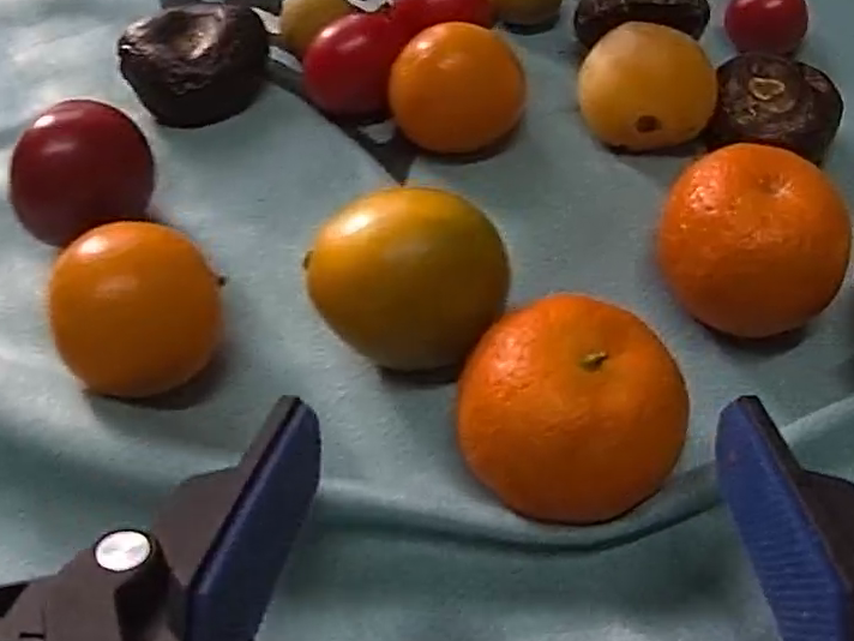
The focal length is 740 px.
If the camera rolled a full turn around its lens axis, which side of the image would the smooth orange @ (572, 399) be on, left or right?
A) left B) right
B
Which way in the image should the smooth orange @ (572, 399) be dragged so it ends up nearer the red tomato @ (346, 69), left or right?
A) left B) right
A
